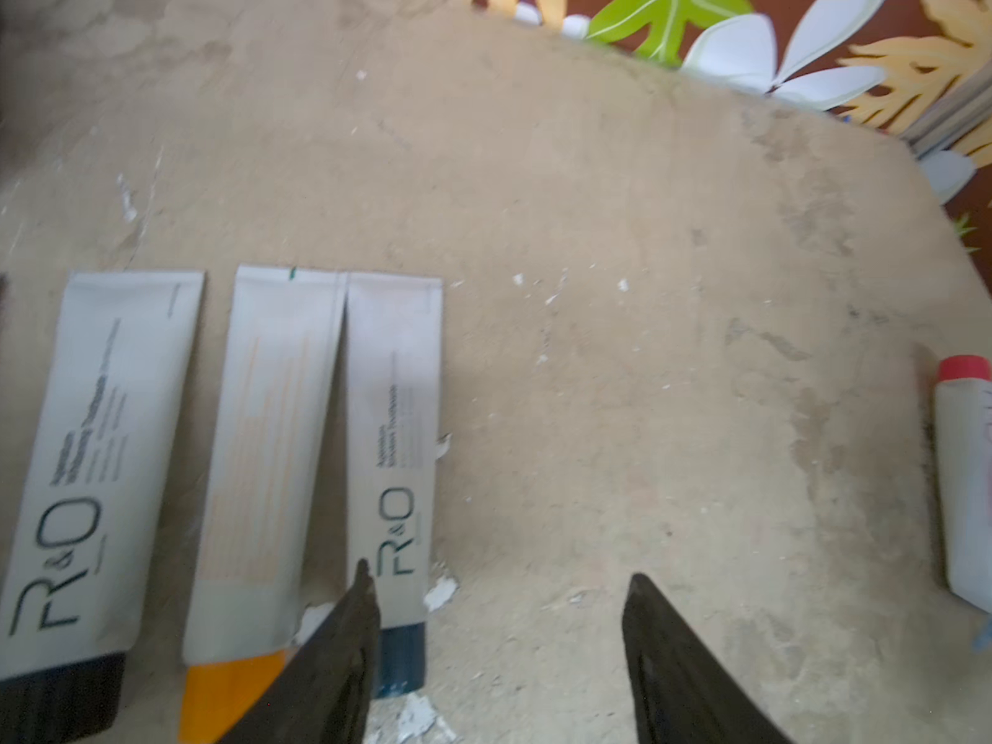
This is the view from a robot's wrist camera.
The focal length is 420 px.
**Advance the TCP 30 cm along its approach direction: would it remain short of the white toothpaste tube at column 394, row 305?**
No

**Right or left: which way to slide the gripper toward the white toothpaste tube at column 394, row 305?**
Left

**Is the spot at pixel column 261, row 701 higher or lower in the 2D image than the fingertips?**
Lower

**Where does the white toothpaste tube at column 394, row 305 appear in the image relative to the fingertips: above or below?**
Above

